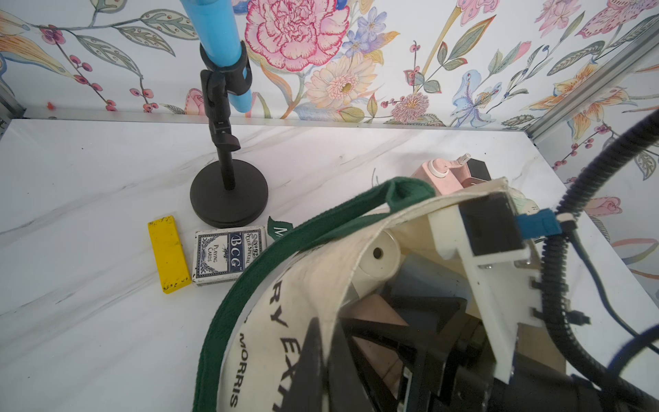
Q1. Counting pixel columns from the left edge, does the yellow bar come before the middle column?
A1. yes

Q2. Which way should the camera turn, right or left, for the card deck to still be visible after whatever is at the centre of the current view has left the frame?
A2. left

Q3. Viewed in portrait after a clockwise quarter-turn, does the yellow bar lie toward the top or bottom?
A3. top

